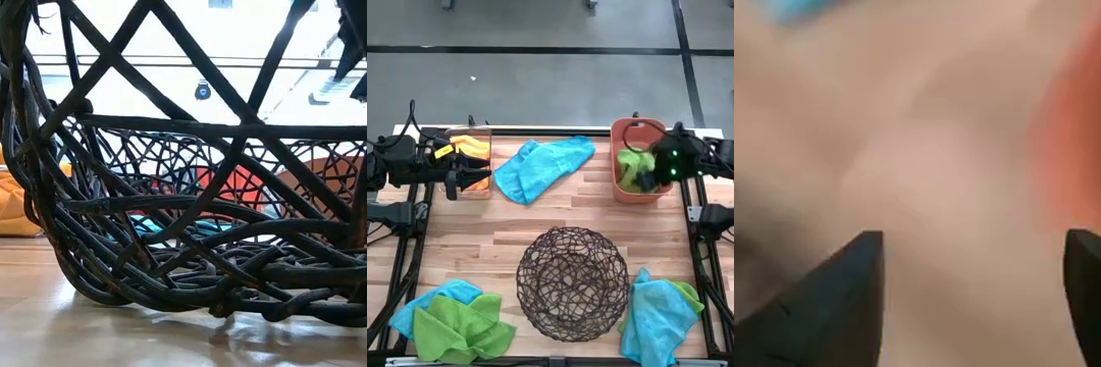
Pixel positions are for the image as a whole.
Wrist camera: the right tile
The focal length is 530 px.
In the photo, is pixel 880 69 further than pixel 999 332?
Yes

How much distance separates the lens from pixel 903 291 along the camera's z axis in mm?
366

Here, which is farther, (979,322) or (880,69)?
(880,69)

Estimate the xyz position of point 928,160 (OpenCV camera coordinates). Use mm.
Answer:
(8, -16, 365)

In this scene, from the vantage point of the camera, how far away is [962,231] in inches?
13.71

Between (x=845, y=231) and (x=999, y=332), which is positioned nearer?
(x=999, y=332)

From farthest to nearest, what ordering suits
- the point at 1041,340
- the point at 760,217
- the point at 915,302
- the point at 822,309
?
the point at 760,217, the point at 915,302, the point at 1041,340, the point at 822,309

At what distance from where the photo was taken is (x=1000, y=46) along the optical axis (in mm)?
346

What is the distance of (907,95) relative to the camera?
37.8 centimetres

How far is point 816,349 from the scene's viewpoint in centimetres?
6.3

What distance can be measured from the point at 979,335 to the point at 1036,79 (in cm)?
16.6

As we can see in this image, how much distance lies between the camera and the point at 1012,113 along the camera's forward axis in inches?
13.34

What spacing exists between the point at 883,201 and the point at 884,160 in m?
0.029

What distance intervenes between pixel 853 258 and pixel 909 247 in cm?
27.8

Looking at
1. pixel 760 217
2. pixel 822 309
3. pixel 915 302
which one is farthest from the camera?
pixel 760 217

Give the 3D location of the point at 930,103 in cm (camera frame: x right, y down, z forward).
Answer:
(0.9, -5.6, 36.8)

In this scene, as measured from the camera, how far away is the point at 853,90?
0.400 metres

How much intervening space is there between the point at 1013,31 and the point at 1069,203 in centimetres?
11.8

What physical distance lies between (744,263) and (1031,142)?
24.3 centimetres

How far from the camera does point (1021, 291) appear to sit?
327mm

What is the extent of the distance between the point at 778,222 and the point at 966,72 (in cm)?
19.0

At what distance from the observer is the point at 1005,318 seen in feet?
1.083

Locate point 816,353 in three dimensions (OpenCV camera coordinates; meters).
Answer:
(-0.012, 0.020, 0.063)
